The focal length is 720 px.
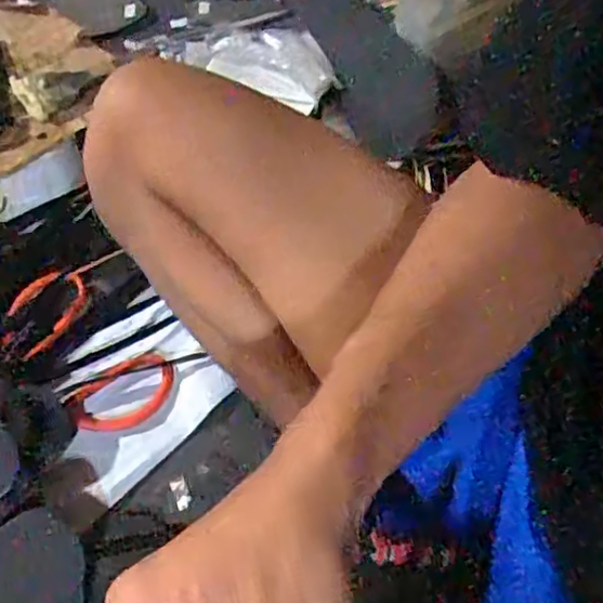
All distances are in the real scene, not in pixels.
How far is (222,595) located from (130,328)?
1.290 feet

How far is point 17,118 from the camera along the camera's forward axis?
23.57 inches

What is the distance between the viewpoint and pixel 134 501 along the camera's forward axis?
0.55 metres

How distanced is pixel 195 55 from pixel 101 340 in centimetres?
35.3

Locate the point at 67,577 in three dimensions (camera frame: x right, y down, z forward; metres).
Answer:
(-0.175, 0.202, 0.515)

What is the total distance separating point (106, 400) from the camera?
0.58 metres

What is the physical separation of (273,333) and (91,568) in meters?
0.24

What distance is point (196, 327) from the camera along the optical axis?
465 mm

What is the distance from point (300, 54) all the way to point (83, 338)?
1.283ft

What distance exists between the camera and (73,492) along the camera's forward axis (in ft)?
1.77

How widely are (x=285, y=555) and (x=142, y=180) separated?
249 mm

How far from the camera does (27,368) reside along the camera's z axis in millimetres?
570

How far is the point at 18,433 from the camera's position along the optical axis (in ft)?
1.80

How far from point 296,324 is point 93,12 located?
0.58 m

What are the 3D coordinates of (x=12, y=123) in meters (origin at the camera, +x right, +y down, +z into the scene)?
(-0.257, -0.157, 0.596)

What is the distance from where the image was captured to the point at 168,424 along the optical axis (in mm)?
582

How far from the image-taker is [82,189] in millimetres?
647

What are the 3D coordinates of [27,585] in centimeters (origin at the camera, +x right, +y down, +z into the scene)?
(-20.2, 20.6, 50.6)

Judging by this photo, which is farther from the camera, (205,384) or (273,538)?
(205,384)
